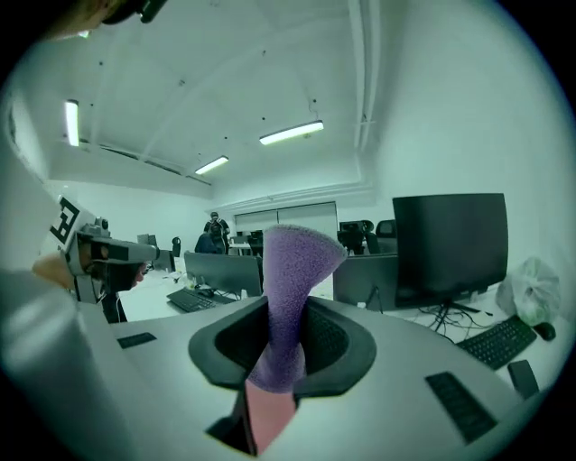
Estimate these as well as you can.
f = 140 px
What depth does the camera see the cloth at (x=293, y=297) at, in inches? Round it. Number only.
3
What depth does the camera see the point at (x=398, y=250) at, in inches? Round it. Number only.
14
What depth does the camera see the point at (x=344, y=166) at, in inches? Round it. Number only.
115
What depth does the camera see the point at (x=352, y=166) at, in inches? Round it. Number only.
112
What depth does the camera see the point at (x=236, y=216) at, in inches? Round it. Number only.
190
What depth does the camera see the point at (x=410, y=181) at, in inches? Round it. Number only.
54
